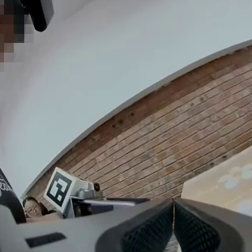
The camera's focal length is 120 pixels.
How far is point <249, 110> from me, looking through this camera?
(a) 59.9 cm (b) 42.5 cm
(a) 59.9 cm
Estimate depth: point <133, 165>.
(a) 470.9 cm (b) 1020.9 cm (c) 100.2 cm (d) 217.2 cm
(c) 100.2 cm
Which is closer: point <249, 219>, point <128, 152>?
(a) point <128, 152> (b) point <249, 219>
(b) point <249, 219>
